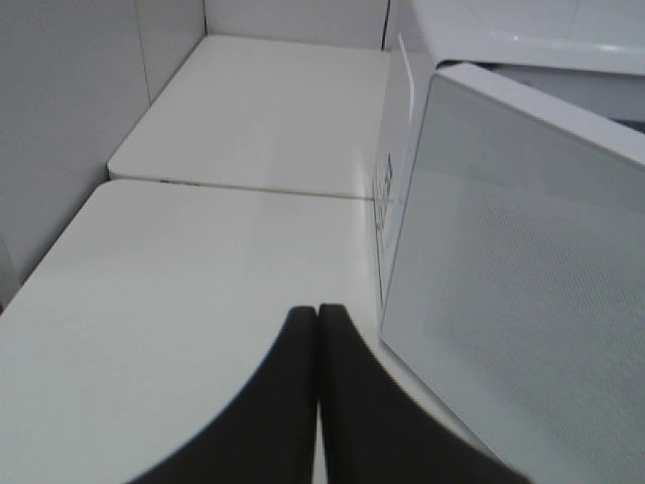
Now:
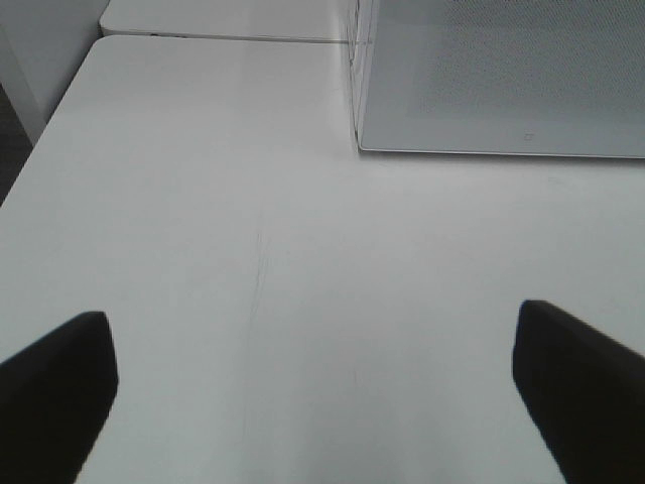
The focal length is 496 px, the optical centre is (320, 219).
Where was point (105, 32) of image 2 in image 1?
[112, 176]
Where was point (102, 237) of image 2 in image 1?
[48, 460]
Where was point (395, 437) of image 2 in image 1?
out of view
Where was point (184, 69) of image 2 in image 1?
[191, 222]
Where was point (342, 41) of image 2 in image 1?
[366, 198]
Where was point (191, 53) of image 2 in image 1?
[201, 204]
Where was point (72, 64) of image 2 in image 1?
[66, 211]
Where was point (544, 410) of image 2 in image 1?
on the gripper
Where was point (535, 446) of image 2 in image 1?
out of view
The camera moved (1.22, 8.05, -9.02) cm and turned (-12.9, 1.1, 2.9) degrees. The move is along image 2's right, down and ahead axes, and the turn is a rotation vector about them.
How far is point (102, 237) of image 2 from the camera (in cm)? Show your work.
Same point in image 1: (48, 460)
Lens distortion: small
Corrected for the turn = (48, 460) rotated by (12.9, -1.1, -2.9) degrees = (67, 348)
Parallax in y = 348 − 237 = 111 px
Pixels from centre = 348 − 219 = 129 px
Depth = (focal length × move down − pixels from centre × move ahead) ÷ parallax = (496 × 8.05 − 129 × (-9.02)) ÷ 111 = (3992.8 − (-1163.58)) ÷ 111 = 5156.38 ÷ 111 = 46.5 cm
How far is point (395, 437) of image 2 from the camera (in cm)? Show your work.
Same point in image 1: out of view, so can't triangulate
Estimated depth ≈ 35.4 cm
